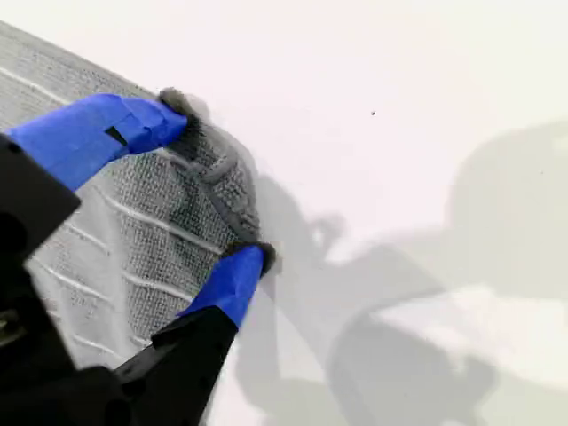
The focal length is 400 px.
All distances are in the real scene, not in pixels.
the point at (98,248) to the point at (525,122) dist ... 17.4 cm
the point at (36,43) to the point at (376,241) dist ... 16.7 cm
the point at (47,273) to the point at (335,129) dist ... 16.2 cm
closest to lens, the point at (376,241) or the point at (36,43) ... The point at (376,241)
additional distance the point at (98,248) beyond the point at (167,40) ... 3.2 cm
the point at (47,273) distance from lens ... 20.1 cm
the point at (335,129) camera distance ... 13.6 cm
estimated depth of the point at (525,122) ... 11.5 cm
